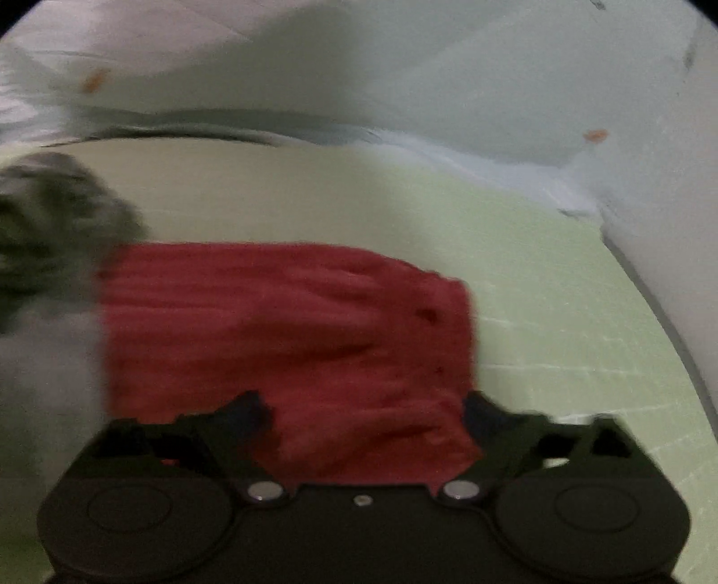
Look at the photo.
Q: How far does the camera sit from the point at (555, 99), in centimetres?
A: about 38.6 cm
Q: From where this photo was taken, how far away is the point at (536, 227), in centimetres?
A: about 39.3 cm
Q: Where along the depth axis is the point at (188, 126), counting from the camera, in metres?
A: about 0.378 m
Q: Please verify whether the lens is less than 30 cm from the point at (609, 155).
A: no
